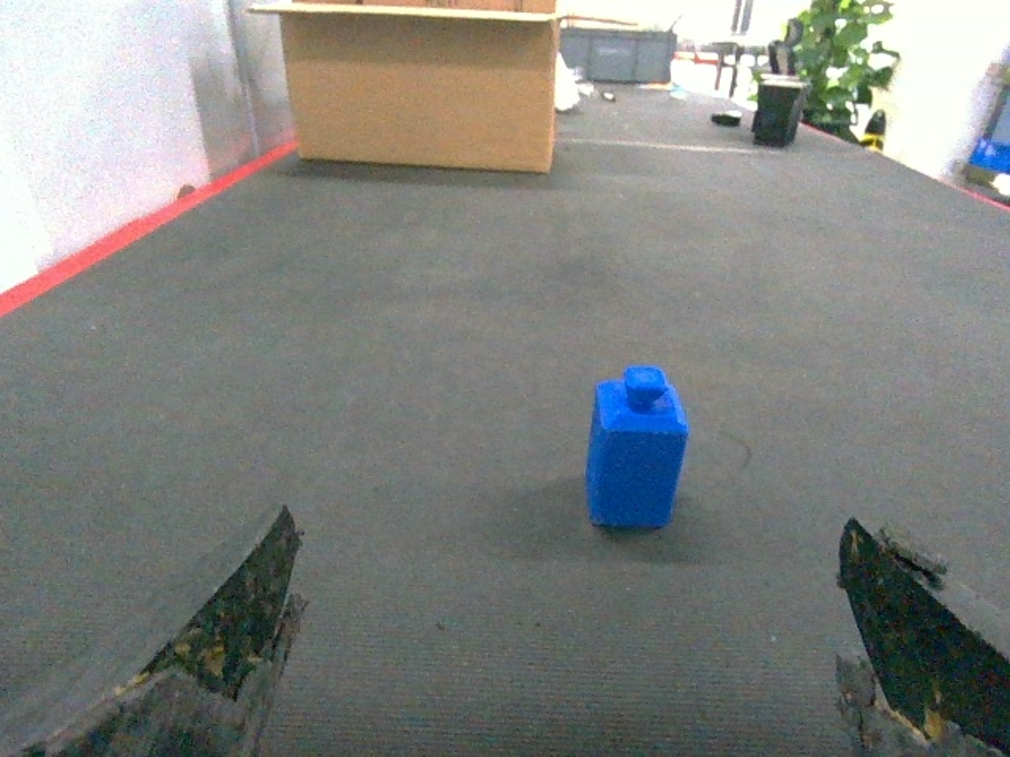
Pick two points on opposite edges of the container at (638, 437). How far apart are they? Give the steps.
True size ≈ 9.2 cm
Opposite edges: (631, 525), (645, 366)
Size in pixels = √((645 − 631)² + (525 − 366)²) = 160 px
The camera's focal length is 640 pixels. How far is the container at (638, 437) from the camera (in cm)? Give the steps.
Distance = focal length × true size ÷ size in pixels = 640 × 9.2 ÷ 160 = 36.8 cm
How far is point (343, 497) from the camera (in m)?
0.38
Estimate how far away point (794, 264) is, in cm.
78.2
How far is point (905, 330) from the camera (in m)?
0.62
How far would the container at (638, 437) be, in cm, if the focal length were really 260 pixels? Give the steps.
Distance = focal length × true size ÷ size in pixels = 260 × 9.2 ÷ 160 = 14.9 cm
